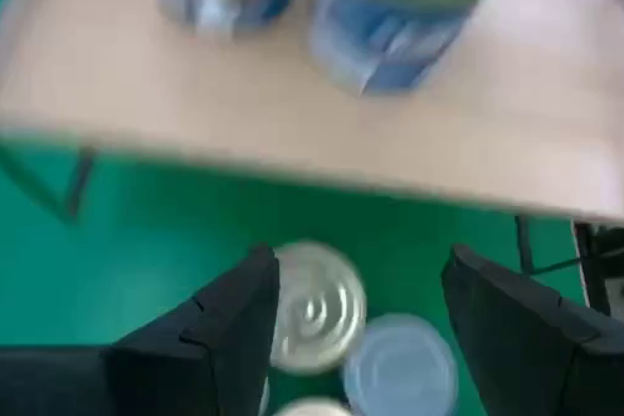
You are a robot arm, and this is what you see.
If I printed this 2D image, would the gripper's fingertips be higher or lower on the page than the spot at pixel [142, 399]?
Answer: Higher
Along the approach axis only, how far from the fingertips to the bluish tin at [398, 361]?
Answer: About 14.0 centimeters
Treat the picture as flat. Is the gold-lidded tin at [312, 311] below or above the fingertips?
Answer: Below
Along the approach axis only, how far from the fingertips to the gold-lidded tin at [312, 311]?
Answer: About 14.9 centimeters
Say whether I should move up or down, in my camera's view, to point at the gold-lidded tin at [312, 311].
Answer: Down
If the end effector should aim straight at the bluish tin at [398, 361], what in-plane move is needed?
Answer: 4.4 centimeters right / 15.9 centimeters down
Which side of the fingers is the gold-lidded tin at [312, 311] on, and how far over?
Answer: 1.8 centimeters left
